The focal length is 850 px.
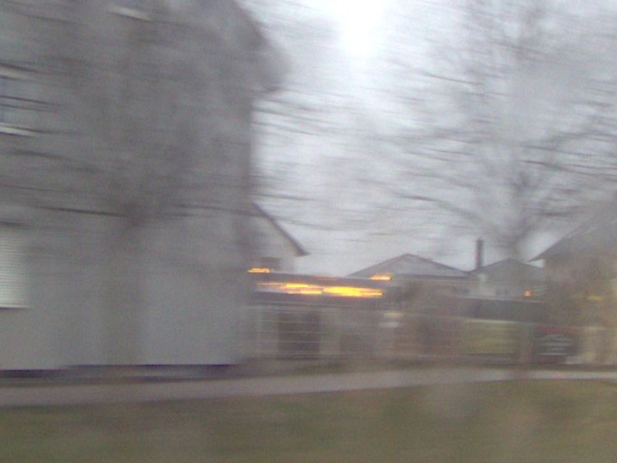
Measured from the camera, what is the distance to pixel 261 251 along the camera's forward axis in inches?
362

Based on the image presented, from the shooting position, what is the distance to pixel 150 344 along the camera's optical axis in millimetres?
17024

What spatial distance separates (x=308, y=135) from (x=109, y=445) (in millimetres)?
3851

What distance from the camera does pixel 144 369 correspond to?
55.7ft

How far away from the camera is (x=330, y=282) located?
20135mm

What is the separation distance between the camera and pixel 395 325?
1979 centimetres

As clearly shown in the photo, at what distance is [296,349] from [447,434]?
8816mm

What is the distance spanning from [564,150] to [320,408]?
507 centimetres

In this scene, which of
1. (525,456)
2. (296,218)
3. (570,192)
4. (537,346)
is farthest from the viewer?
(537,346)

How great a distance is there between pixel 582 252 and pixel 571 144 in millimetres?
1988

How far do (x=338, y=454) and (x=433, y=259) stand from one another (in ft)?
20.3

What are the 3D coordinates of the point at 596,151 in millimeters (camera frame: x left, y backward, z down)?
(-3956, -12294, -1031)

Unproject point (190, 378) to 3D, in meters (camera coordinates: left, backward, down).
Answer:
(2.21, -15.64, 2.63)

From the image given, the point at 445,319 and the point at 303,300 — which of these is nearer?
the point at 303,300

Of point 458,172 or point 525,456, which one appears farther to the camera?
point 458,172

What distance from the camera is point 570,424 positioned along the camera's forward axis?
1114cm

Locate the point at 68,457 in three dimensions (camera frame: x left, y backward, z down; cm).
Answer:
(225, -765, 203)

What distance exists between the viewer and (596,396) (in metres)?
13.8

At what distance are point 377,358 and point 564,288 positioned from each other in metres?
6.28

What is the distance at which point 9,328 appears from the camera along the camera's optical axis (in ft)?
48.2

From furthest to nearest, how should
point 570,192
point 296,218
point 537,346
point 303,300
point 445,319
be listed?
point 537,346 > point 445,319 > point 303,300 > point 570,192 > point 296,218

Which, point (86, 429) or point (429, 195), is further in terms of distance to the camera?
point (429, 195)

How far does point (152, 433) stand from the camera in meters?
9.07
